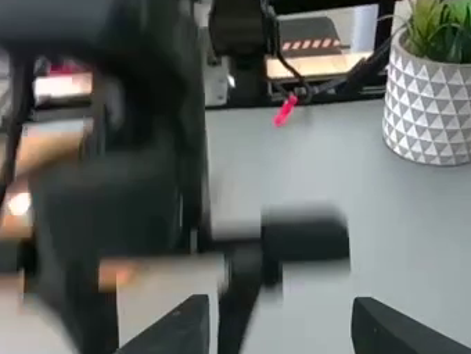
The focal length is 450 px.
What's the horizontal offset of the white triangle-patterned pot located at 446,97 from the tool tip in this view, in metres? 0.204 metres right
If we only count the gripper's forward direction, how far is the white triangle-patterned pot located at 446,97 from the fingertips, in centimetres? 39.7 centimetres
